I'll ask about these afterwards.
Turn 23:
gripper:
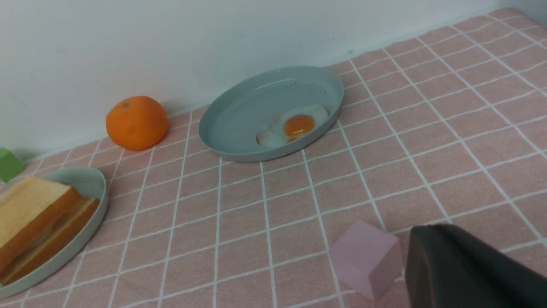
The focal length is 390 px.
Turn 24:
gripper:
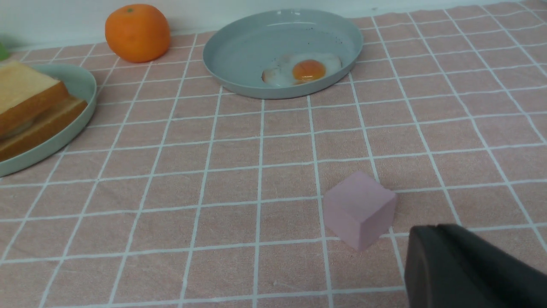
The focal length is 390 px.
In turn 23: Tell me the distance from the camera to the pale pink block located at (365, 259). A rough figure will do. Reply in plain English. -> It's roughly 255 mm from the lens.
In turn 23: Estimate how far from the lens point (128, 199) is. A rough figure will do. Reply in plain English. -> Approximately 447 mm.
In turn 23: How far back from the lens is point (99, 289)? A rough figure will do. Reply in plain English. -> That's 353 mm.
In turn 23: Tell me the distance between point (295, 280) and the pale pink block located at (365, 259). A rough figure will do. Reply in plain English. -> Looks like 69 mm.
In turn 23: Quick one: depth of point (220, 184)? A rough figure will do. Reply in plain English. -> About 420 mm.
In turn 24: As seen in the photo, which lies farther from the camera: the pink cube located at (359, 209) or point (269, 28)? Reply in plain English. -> Point (269, 28) is farther.
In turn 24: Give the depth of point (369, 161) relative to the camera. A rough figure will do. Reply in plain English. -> Maybe 330 mm.
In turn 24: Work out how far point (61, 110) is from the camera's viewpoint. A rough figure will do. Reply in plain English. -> Approximately 397 mm.
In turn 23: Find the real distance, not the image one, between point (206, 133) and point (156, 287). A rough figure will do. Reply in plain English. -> roughly 211 mm
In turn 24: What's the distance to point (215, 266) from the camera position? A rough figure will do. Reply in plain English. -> It's about 271 mm away.
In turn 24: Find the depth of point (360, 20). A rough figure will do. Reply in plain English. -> Looks like 522 mm.
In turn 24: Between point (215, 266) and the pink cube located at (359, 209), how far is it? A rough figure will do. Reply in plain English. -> roughly 107 mm
